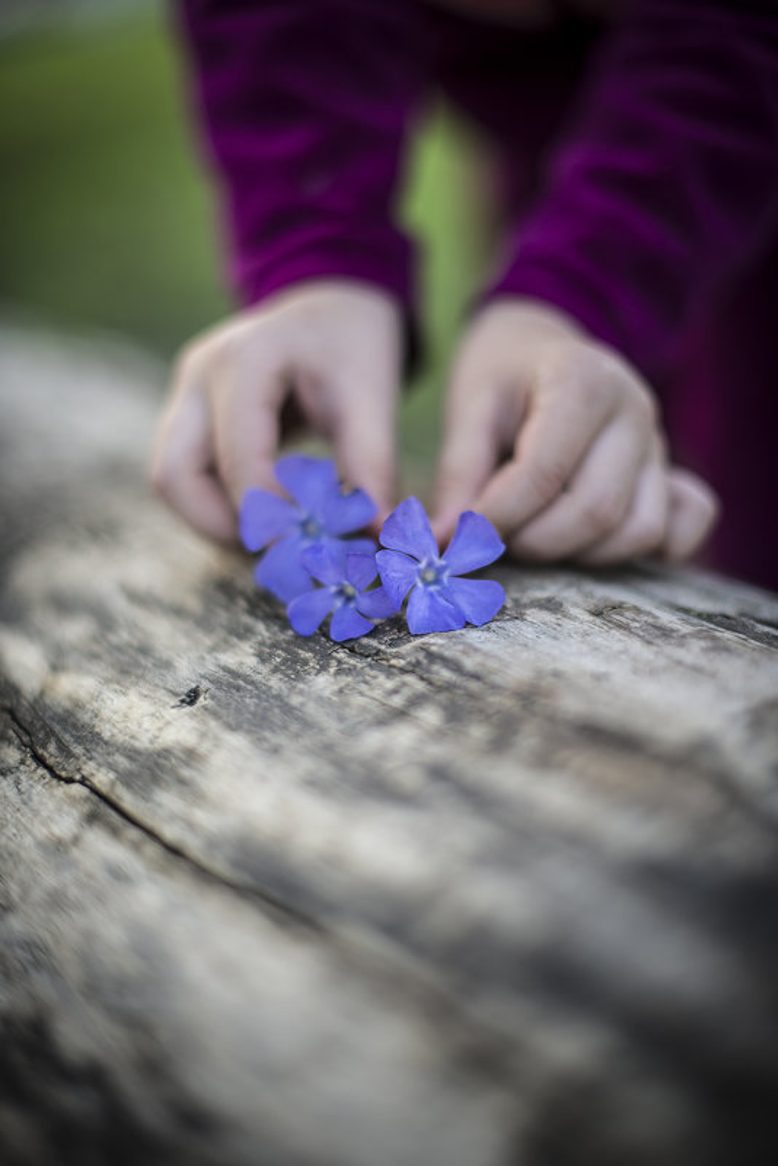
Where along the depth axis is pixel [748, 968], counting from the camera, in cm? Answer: 13
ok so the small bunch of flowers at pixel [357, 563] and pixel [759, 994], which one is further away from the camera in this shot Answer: small bunch of flowers at pixel [357, 563]
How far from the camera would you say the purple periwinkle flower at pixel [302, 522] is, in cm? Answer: 24
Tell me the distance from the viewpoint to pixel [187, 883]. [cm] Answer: 16
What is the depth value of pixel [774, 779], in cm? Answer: 15
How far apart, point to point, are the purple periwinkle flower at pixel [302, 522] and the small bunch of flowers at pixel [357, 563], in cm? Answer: 3
